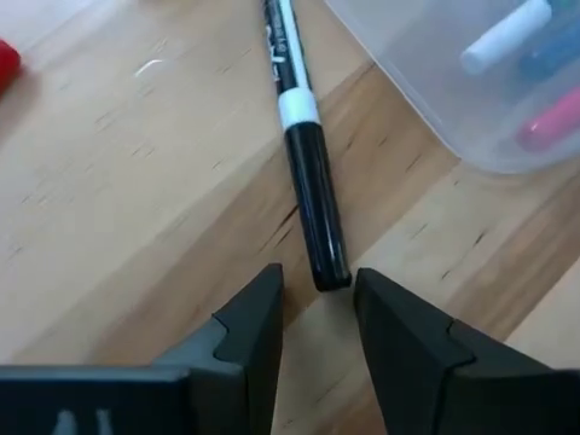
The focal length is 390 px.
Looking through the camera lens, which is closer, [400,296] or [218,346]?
[218,346]

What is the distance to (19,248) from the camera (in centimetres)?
10.4

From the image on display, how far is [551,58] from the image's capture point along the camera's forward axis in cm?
11.4

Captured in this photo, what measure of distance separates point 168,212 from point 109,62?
0.162ft

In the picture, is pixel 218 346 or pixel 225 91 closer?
pixel 218 346

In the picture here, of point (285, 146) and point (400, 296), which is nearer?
point (400, 296)

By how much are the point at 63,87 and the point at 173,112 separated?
0.033 meters

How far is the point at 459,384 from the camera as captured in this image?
0.185 feet

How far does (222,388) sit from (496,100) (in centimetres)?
11.2

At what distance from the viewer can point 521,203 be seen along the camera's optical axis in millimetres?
109

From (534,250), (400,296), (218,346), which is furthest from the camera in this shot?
(534,250)

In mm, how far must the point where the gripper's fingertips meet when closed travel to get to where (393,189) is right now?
34

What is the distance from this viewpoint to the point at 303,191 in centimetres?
10.3

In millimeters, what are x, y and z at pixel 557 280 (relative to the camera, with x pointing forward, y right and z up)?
(105, 73, -17)

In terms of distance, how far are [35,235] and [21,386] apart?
8.4cm

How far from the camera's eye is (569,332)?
0.103 m

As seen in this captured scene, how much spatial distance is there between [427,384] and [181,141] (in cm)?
8.6

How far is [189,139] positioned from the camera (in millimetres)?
111

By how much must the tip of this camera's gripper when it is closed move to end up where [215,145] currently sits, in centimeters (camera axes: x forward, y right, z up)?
(0.1, -3.1, 4.1)

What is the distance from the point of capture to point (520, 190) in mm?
110

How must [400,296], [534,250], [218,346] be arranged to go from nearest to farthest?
[218,346], [400,296], [534,250]

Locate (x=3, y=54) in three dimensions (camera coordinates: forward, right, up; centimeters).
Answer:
(11.2, -8.2, 4.7)

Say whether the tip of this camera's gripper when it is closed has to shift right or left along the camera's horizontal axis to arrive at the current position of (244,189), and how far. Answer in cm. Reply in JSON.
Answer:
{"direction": "left", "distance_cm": 2.3}

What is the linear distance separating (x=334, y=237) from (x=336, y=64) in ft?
0.174

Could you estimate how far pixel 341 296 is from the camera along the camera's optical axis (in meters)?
0.103

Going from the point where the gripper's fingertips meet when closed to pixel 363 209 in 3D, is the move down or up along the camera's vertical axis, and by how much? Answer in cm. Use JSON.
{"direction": "up", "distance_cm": 2.2}

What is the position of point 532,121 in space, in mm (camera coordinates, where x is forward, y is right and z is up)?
(113, 70, 28)
